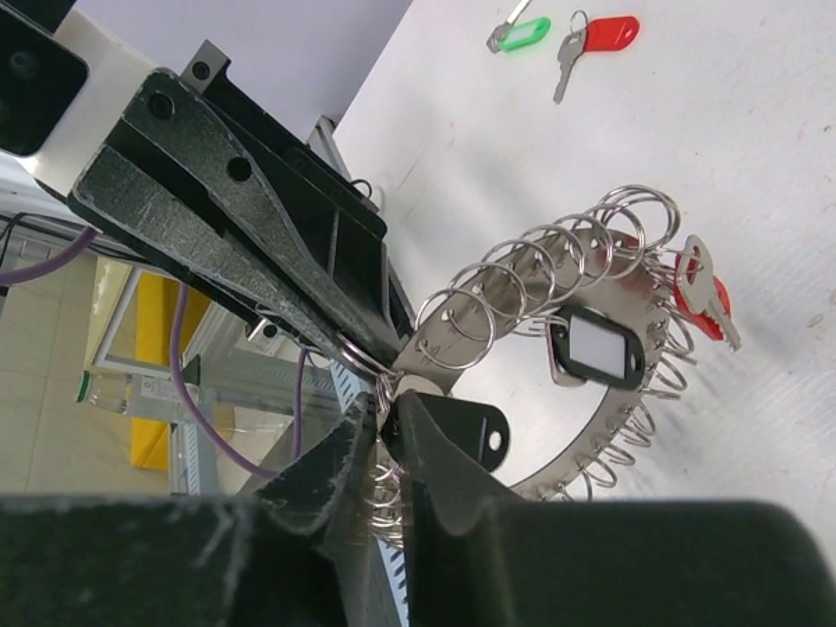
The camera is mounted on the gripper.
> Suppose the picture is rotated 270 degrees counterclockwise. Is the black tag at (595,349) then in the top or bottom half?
bottom
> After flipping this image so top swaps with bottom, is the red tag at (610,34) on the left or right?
right
